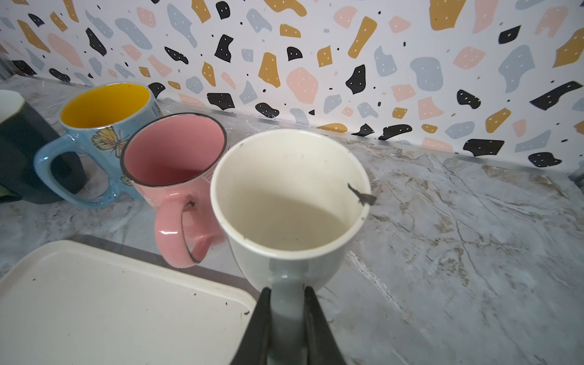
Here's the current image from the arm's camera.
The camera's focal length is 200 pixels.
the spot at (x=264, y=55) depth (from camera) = 344 mm
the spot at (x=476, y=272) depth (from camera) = 237 mm
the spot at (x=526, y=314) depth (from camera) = 213 mm
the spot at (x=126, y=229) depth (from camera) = 256 mm
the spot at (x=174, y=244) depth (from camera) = 142 mm
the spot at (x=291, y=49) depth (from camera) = 328 mm
